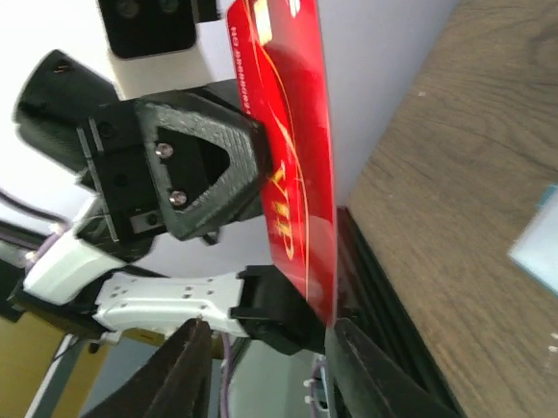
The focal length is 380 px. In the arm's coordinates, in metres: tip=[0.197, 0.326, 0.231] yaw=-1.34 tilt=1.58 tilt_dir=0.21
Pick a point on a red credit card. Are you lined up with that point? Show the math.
Red credit card: at (273, 22)
Going straight down, the gripper lands: right of the image
Gap right in the image ≈ 0.067 m (measured in the arm's xy plane; from this camera angle, the point appears left of the landing spot)
Gap up in the image ≈ 0.027 m
Image right, in the arm's axes = (cos(yaw), sin(yaw)) = (cos(-1.34), sin(-1.34)) = (0.229, -0.973)
Image up, in the arm's axes = (-sin(yaw), cos(yaw)) = (0.973, 0.229)
Move = gap right * image right + gap up * image up = 0.067 * (0.229, -0.973) + 0.027 * (0.973, 0.229) = (0.042, -0.059) m
New position = tip + move = (0.197, 0.326) + (0.042, -0.059) = (0.239, 0.267) m
Length of the move = sqrt(0.042^2 + (-0.059)^2) = 0.072 m
Lined up (within 0.02 m)? 0.072 >= 0.02, so no
